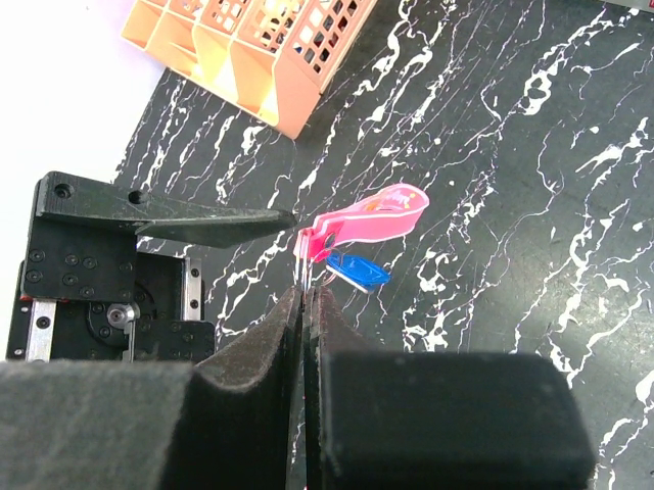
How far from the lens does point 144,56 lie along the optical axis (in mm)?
660

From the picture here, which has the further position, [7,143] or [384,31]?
[7,143]

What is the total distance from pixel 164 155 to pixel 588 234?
58.2 cm

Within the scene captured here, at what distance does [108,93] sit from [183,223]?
58.4 centimetres

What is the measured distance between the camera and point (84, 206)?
19.4 cm

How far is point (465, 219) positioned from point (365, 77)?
21.3 cm

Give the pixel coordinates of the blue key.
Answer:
[358, 272]

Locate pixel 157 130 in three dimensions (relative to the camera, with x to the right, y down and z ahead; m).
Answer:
(-0.278, -0.194, 0.655)

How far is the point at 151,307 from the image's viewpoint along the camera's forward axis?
0.23m

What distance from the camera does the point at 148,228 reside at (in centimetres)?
20.6

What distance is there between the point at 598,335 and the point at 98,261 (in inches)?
14.08

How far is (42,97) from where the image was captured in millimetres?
594

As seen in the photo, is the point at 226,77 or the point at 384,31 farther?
the point at 226,77

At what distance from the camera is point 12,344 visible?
0.18 m

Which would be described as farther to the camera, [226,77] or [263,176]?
[226,77]

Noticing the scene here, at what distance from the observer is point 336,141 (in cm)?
47.5

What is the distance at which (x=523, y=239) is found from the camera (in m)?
0.36

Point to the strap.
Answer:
[373, 217]

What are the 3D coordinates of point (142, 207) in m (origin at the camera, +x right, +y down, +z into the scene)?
(-0.093, -0.021, 0.201)
